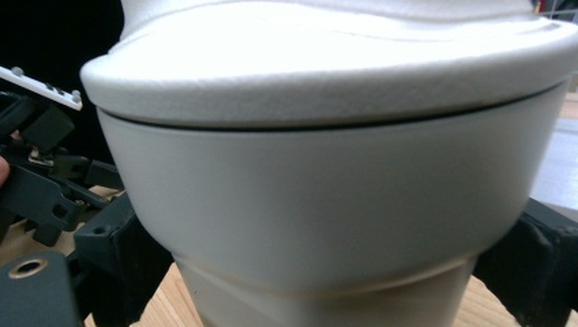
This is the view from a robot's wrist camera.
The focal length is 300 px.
<question>From this vantage point, how far off is pixel (x=29, y=185)? Report lengths in cm. Round it. Just the number.</question>
<answer>20</answer>
<question>Is it pixel (x=81, y=184) or pixel (x=545, y=296) that's farther from the camera?</question>
<answer>pixel (x=81, y=184)</answer>
<question>Where along the depth axis is pixel (x=556, y=141), counting from the camera? Report lengths in cm. Round it. Just the number.</question>
<answer>26</answer>
<question>If I drew a straight line from pixel (x=21, y=151) to pixel (x=17, y=228), how long would it be? Report lengths in cm. Round it. Just the number.</question>
<answer>13</answer>
